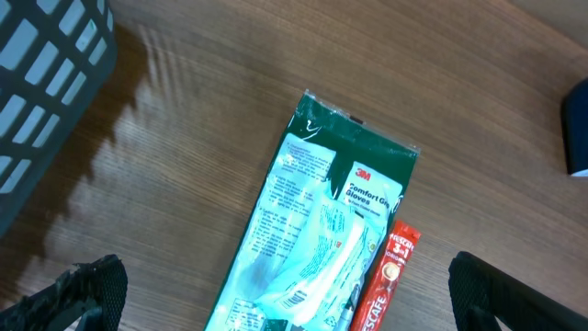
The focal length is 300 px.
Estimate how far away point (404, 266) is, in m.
0.299
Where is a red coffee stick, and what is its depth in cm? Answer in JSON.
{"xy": [402, 238], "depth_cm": 30.3}
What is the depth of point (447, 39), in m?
0.358
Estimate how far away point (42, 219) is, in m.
0.251
